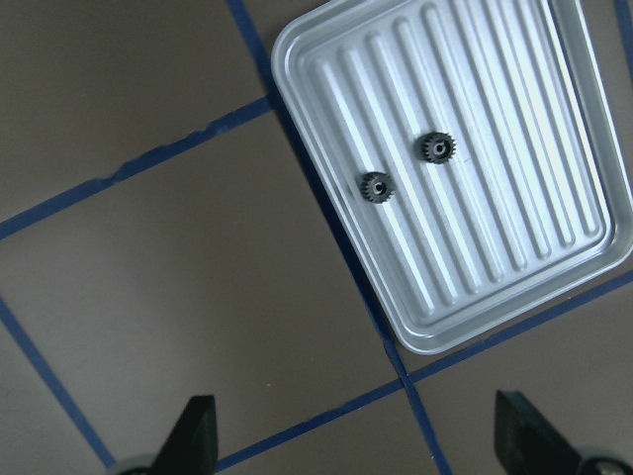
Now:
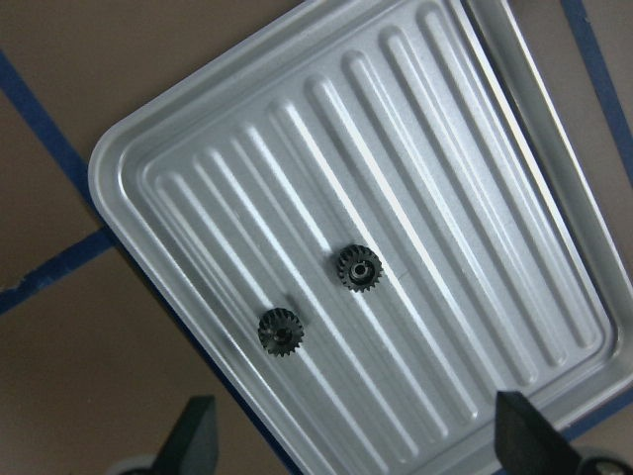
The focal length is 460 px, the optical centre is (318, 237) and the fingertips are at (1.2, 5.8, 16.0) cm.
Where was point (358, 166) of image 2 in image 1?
[448, 73]
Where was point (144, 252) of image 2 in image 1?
[300, 116]
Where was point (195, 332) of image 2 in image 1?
[322, 178]
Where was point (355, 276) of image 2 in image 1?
[435, 153]
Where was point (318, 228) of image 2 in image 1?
[414, 115]
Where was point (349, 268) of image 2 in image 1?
[432, 146]
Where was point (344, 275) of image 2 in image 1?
[428, 150]
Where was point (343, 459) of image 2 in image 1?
[403, 295]
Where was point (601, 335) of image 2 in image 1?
[603, 228]
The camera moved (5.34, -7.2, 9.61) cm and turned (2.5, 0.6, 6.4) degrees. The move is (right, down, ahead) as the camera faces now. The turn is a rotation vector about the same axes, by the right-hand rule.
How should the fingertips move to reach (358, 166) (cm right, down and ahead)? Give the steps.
In image 1: (448, 73)
Lens distortion: small
With the camera's turn undone = (448, 73) rotated by (-2.5, -0.6, -6.4) degrees = (423, 83)
Parallax in y = 83 - 166 = -83 px
Pixels from centre = 83 - 237 = -154 px
Depth = (focal length × move down - pixels from centre × move ahead) / parallax = (460 × (-7.2) - (-154) × 9.61) / (-83) = (-3312 - (-1479.94)) / (-83) = -1832.06 / (-83) = 22.1 cm
Right of the camera = (x - centre x) × depth / focal length = (358 - 318) × 22.1 / 460 = 1.9 cm
Down from the camera = (y - centre y) × depth / focal length = (166 - 237) × 22.1 / 460 = -3.4 cm
Offset = (right, down, depth) - fingertips = (1.9, -3.4, 22.1) - (1.2, 5.8, 16.0) = (0.7, -9.2, 6.1) cm
Is that point where the fingertips would close? no
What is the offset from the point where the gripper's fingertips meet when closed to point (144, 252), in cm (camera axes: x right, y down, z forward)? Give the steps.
In image 1: (300, 116)
Lens distortion: small
With the camera's turn undone = (300, 116) rotated by (-2.5, -0.6, -6.4) degrees = (283, 140)
Parallax in x = 283 - 144 = 139 px
Pixels from centre = 283 - 318 = -35 px
Depth = (focal length × move right - pixels from centre × move ahead) / parallax = (460 × 5.34 - (-35) × 9.61) / 139 = (2456.4 - (-336.35)) / 139 = 2792.75 / 139 = 20.1 cm
Right of the camera = (x - centre x) × depth / focal length = (144 - 318) × 20.1 / 460 = -7.6 cm
Down from the camera = (y - centre y) × depth / focal length = (252 - 237) × 20.1 / 460 = 0.7 cm
Offset = (right, down, depth) - fingertips = (-7.6, 0.7, 20.1) - (1.2, 5.8, 16.0) = (-8.8, -5.1, 4.1) cm
Is that point where the fingertips would close? no
